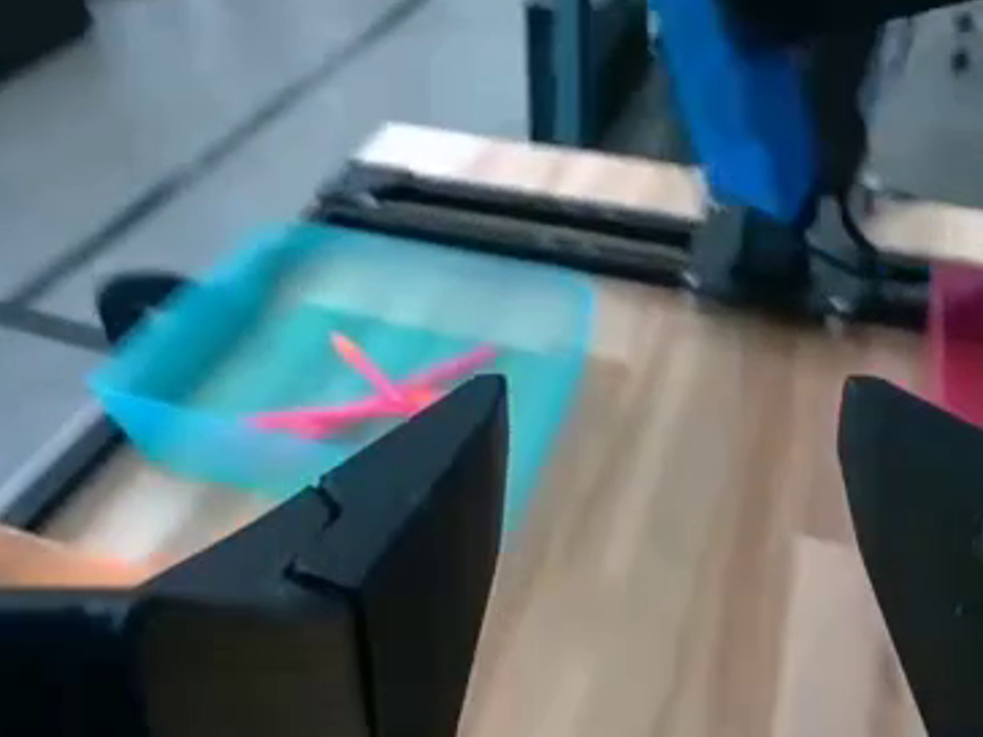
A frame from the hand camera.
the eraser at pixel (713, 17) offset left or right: right 0.1in
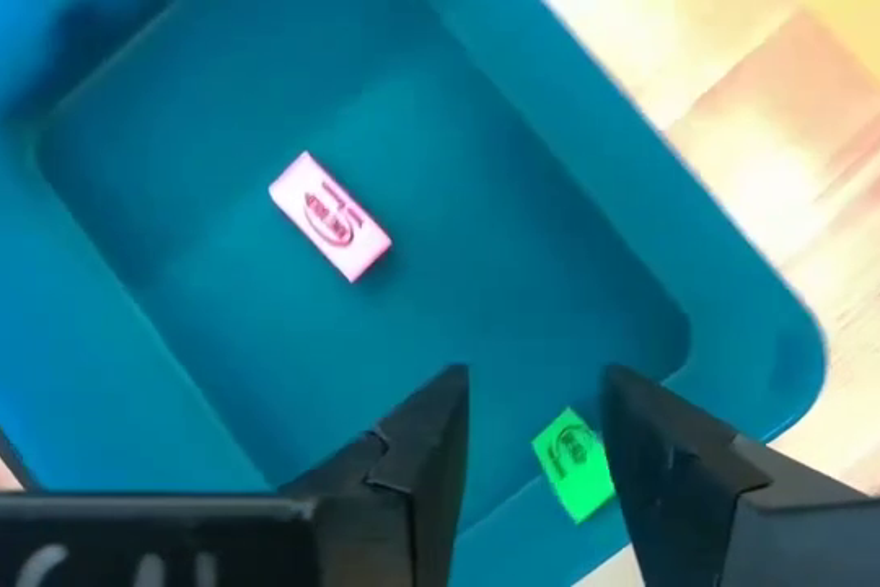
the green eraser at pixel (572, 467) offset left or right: right 0.5in
